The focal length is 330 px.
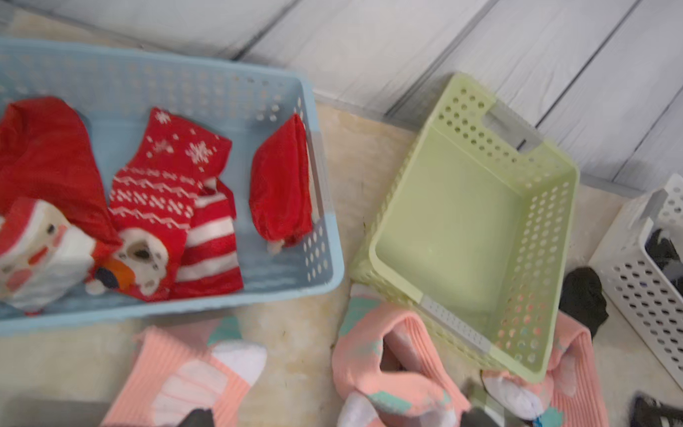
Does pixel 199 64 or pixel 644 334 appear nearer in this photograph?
pixel 199 64

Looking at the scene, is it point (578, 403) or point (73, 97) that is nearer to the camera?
point (73, 97)

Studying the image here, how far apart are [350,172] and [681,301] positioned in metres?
0.435

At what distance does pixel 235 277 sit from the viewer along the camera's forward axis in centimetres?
30.9

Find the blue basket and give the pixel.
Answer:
(99, 308)

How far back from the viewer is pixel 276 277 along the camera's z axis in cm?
33.9

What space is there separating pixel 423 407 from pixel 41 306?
331 mm

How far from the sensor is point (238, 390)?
0.839 ft

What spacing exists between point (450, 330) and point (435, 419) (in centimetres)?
7.2

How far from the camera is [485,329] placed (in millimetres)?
411

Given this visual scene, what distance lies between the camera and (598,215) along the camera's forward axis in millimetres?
578

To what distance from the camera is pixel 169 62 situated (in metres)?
0.300

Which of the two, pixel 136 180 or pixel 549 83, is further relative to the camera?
pixel 549 83

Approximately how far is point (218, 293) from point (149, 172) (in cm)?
12.3

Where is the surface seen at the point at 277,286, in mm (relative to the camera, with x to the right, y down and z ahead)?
(-66, 71, 336)

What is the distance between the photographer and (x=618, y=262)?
0.464m

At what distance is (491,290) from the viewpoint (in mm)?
437

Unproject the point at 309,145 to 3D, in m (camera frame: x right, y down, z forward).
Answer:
(-0.031, -0.061, 0.327)
